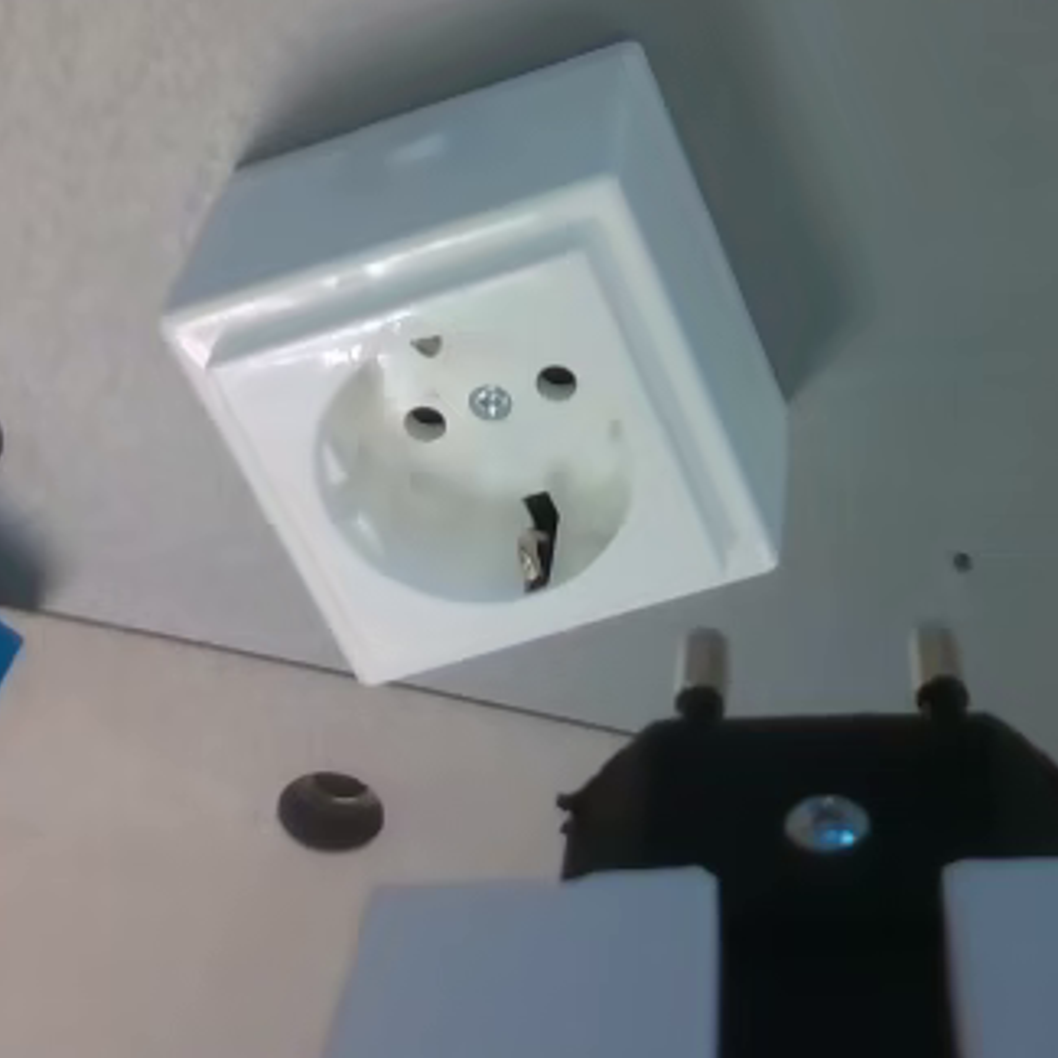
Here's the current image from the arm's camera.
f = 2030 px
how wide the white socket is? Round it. 7 cm.
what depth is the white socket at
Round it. 24 cm.
